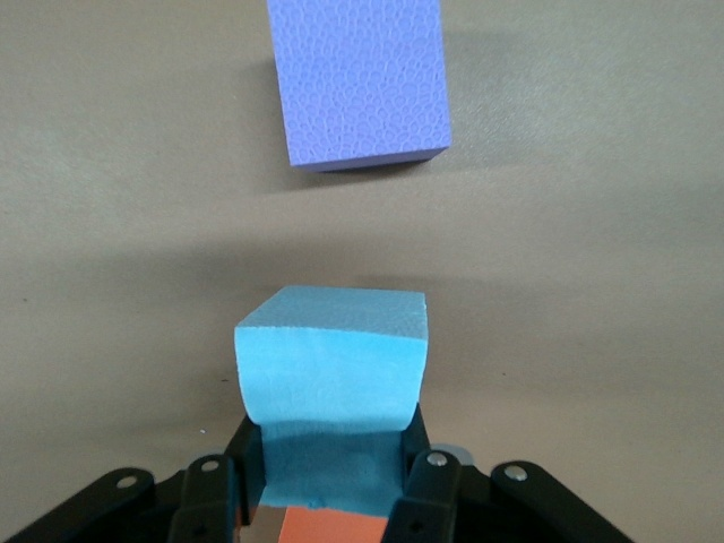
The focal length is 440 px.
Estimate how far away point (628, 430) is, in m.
0.23
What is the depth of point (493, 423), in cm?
23.3
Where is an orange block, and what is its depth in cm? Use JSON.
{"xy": [335, 526], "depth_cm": 23.1}
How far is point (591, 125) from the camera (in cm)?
20.2
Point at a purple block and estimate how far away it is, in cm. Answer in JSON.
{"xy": [356, 80], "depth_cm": 14.5}
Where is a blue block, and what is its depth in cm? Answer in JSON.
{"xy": [335, 380], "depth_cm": 13.2}
